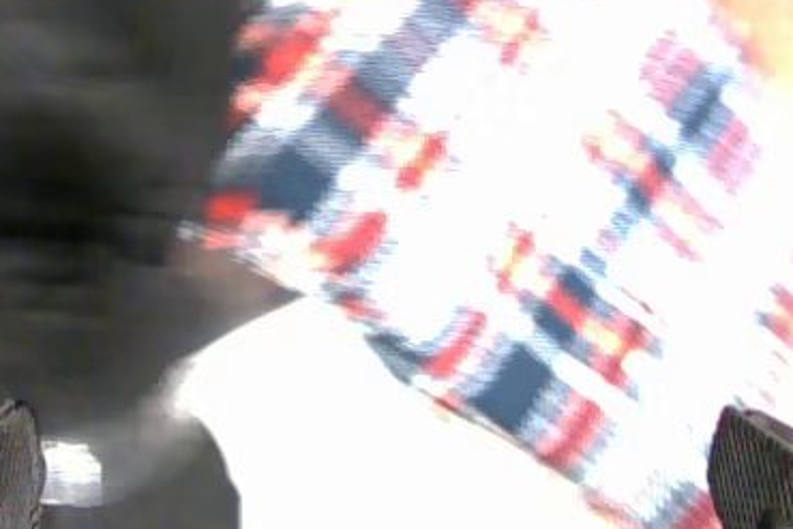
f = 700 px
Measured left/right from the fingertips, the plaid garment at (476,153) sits 0.019 m to the right.
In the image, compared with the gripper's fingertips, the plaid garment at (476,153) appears higher.
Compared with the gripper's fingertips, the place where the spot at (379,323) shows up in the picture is higher.
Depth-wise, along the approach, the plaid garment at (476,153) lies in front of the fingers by 0.080 m.
